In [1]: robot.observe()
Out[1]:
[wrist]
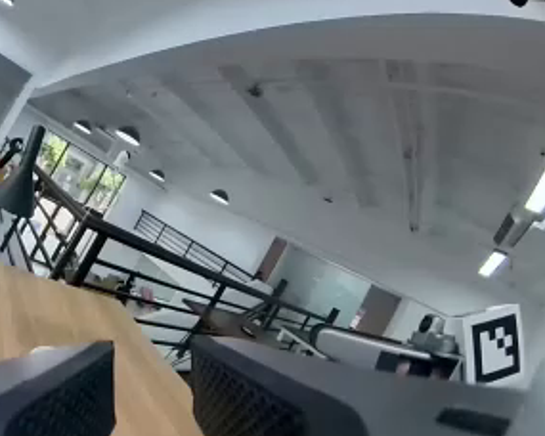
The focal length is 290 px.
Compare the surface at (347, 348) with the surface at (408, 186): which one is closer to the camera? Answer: The surface at (347, 348)
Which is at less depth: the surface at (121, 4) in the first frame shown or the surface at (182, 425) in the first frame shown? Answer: The surface at (182, 425) in the first frame shown
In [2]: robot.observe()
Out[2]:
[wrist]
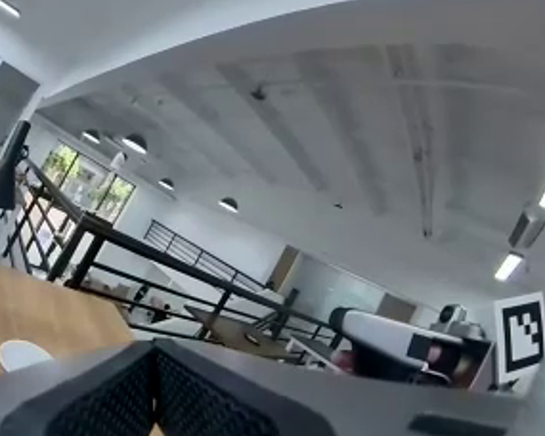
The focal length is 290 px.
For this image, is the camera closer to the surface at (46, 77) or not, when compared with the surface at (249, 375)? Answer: No
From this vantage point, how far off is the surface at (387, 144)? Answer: Approx. 3.94 m
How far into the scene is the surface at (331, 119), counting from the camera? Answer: Approx. 3.93 m
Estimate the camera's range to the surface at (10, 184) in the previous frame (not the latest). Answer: Approx. 0.54 m
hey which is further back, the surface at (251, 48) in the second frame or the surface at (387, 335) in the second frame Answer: The surface at (251, 48) in the second frame
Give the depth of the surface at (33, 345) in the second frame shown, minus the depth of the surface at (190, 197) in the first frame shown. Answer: -6.23 m
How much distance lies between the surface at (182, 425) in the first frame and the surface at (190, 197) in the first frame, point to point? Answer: Approx. 6.39 m
